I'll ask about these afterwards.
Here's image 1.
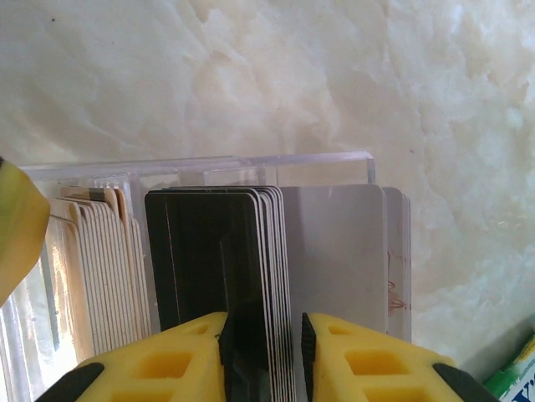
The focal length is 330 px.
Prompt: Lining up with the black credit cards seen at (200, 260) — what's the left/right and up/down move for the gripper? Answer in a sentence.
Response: The horizontal and vertical correction to target the black credit cards seen at (200, 260) is 0.8 inches to the left and 0.6 inches up.

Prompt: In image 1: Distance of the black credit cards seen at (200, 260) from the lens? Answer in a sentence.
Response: The estimated depth of the black credit cards seen at (200, 260) from the camera is 3.8 inches.

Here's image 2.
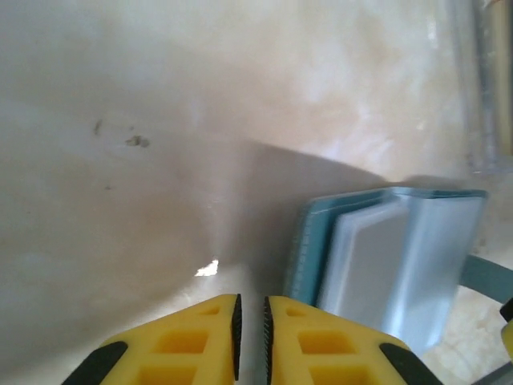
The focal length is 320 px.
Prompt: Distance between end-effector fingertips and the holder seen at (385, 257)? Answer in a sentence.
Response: Right now, the holder seen at (385, 257) is 2.3 inches from the gripper tips.

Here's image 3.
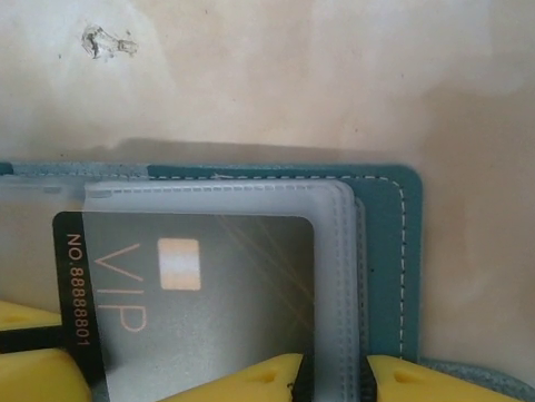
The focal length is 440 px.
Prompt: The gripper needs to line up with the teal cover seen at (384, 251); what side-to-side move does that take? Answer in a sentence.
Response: The lateral shift required before the jaws line up with the teal cover seen at (384, 251) is 0.4 inches to the right.

